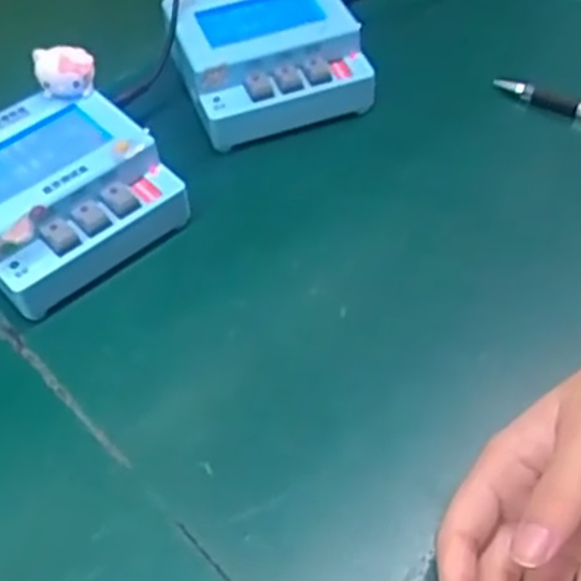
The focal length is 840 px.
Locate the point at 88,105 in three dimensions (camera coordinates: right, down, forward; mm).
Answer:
(-106, -98, 444)

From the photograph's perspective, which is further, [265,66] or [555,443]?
[265,66]

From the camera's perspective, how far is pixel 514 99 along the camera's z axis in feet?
1.65

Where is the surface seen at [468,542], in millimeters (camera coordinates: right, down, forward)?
(66, 93, 312)

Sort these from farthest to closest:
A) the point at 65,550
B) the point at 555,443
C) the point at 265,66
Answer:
the point at 265,66 → the point at 65,550 → the point at 555,443

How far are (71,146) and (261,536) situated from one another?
21.7 cm

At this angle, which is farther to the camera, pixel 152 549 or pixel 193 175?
pixel 193 175

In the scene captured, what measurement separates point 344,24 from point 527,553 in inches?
12.43

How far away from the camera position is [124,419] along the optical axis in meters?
0.38

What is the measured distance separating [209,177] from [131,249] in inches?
2.78

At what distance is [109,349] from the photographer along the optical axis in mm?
409

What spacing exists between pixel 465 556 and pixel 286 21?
1.050 feet

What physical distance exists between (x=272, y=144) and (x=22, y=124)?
5.44 inches

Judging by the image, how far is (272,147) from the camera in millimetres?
488

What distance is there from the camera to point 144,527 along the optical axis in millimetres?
355

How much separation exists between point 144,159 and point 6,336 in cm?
11.1

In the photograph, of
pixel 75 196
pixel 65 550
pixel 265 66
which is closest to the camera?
pixel 65 550

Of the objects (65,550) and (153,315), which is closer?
(65,550)

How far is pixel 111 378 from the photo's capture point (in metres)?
0.40

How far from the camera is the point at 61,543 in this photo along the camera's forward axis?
35.0cm

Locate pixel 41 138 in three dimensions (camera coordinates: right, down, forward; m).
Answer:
(-0.129, -0.079, 0.436)

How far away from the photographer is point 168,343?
410 mm

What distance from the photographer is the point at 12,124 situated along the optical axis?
0.44m
